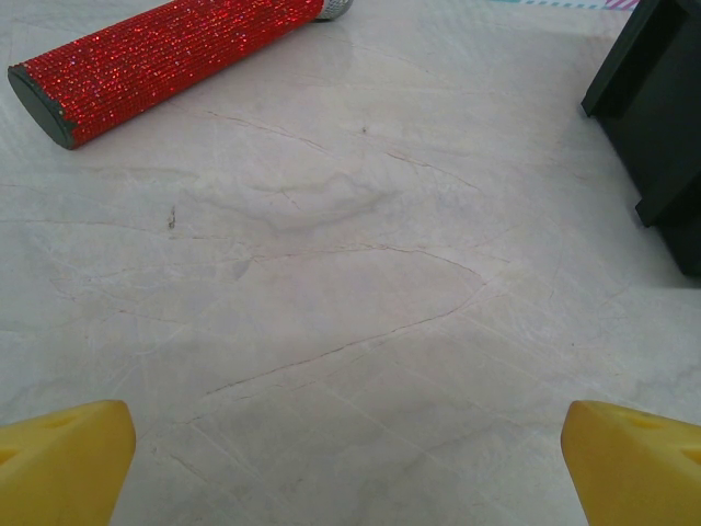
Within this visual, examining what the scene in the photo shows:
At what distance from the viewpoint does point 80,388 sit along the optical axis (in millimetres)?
142

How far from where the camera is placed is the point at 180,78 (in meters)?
0.226

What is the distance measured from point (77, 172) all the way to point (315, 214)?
0.115 metres

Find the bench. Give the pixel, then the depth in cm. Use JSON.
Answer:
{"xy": [351, 308], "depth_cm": 17.0}

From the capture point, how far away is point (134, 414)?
5.48 inches

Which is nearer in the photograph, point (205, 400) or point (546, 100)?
point (205, 400)

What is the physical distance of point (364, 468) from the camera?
13.5 centimetres

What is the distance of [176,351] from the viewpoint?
15.3 centimetres

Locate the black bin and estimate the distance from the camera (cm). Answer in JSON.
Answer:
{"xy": [657, 99], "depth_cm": 21.1}

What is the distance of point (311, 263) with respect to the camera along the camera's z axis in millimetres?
182

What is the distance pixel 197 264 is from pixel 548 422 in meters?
0.145

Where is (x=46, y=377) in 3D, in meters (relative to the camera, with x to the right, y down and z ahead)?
(-0.100, 0.038, 0.144)

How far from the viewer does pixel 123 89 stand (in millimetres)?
205

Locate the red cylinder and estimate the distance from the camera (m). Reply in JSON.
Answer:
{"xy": [165, 49], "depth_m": 0.217}

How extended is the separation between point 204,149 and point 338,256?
0.310 ft

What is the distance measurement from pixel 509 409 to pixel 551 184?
13.0 cm

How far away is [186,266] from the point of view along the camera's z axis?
0.576 ft

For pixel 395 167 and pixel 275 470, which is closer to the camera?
pixel 275 470

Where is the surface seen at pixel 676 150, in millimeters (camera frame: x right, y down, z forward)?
(155, -53, 198)

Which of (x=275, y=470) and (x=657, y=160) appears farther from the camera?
(x=657, y=160)
